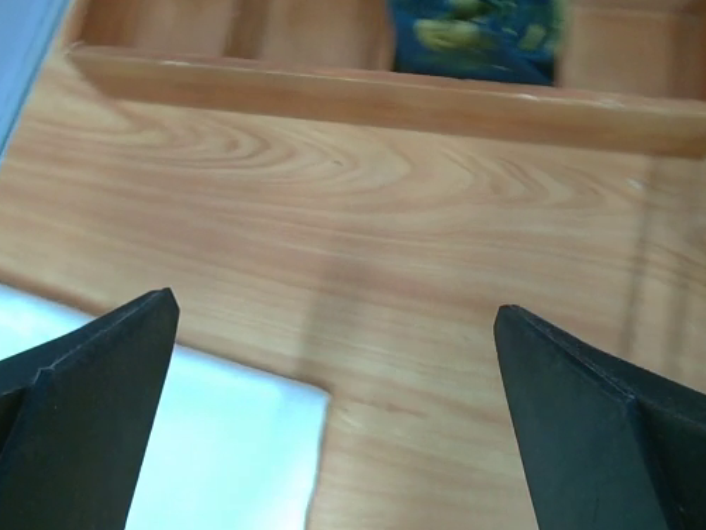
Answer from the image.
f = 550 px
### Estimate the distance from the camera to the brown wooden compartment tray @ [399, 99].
Roughly 10.9 inches

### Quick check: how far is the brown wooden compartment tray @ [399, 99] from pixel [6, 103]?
Roughly 10.0 inches

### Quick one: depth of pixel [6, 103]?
Roughly 13.3 inches

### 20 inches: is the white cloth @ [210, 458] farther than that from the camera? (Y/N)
N

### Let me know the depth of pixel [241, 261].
Roughly 11.8 inches

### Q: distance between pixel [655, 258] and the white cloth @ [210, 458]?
Roughly 9.6 inches

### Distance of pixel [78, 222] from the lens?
Roughly 12.3 inches

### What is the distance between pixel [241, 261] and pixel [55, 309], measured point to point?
Roughly 3.9 inches

